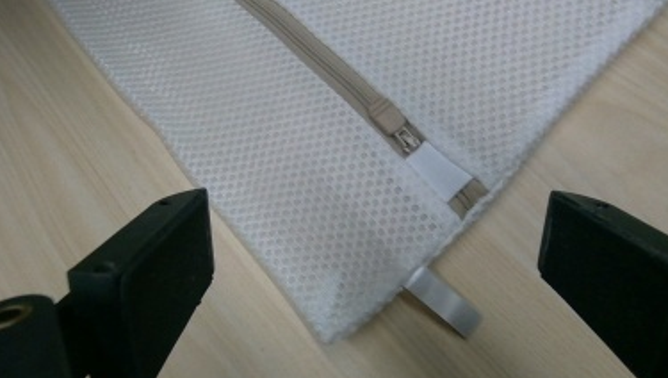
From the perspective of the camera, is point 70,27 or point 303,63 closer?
point 303,63

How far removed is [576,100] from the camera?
0.157m

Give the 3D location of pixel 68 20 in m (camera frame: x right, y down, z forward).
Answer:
(-0.146, -0.093, 0.214)

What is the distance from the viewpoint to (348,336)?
0.500 feet

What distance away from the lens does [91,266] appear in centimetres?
6.2

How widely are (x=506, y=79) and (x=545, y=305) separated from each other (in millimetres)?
93

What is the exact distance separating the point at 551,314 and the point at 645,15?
0.130 meters

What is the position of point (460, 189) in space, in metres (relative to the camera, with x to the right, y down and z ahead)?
(0.052, 0.000, 0.157)

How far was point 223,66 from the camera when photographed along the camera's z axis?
7.37 inches

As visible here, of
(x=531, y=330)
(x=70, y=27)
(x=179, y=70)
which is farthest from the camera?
(x=70, y=27)

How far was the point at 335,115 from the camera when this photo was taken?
172mm

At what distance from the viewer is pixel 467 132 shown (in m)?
0.161

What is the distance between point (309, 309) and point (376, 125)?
8.2 centimetres

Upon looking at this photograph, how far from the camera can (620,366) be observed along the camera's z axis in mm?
135

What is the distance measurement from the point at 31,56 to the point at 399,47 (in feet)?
0.654

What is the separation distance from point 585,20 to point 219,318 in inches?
7.86

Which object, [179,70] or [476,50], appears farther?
[179,70]

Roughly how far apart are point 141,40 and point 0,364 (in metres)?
0.191

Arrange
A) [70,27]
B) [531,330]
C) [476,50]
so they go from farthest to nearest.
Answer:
[70,27] > [476,50] > [531,330]

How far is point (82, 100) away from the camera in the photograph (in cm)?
20.0

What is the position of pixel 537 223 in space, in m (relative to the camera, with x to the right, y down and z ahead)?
(0.079, 0.014, 0.149)

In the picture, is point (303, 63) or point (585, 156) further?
point (303, 63)

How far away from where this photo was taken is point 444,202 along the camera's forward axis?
15.6cm
